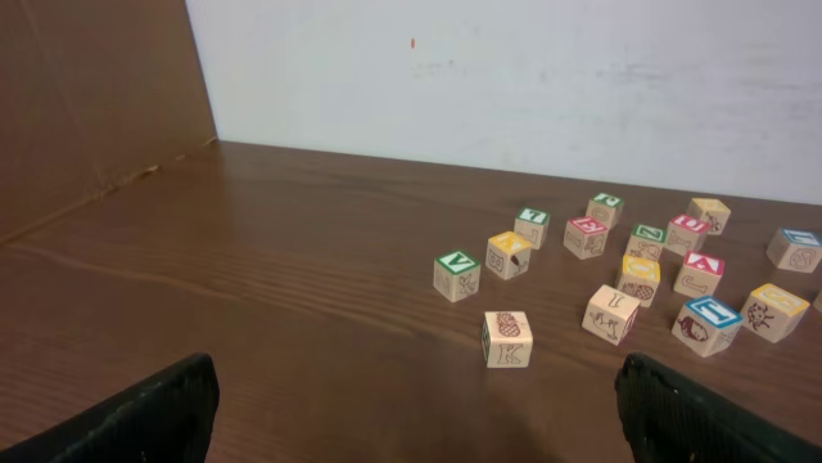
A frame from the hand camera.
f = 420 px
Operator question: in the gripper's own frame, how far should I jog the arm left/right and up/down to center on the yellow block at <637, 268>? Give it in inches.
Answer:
right by 7.6 inches, down by 4.5 inches
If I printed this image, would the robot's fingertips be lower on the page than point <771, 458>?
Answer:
no
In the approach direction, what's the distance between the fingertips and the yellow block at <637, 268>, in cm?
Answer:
23.9 centimeters
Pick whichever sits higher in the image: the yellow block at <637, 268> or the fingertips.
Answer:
the yellow block at <637, 268>
